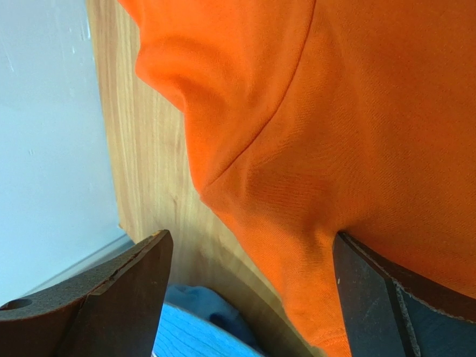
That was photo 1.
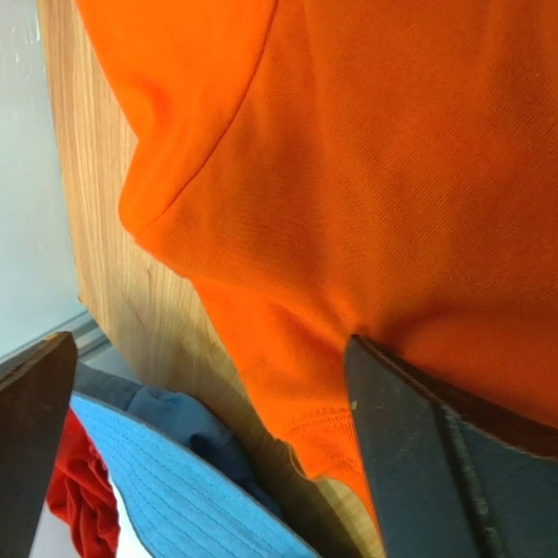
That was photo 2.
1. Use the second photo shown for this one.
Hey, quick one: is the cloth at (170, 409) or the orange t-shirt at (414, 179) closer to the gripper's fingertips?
orange t-shirt
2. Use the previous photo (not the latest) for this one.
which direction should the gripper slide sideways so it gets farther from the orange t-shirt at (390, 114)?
left
